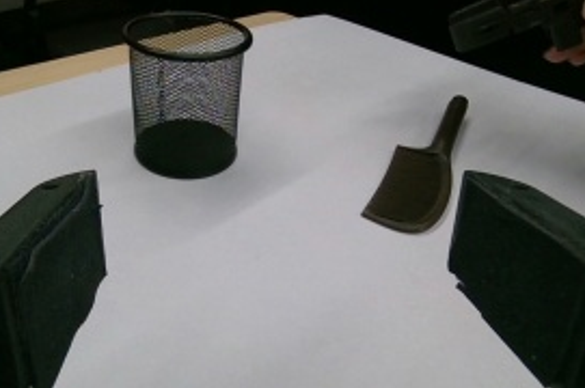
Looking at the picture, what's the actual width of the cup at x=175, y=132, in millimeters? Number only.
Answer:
74
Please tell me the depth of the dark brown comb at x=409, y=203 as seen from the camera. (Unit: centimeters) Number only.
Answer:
34.6
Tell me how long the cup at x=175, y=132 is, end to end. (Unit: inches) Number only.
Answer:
5.0
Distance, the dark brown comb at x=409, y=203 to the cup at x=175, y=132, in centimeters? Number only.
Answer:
17.8
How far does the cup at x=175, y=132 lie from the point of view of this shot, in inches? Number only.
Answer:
13.1
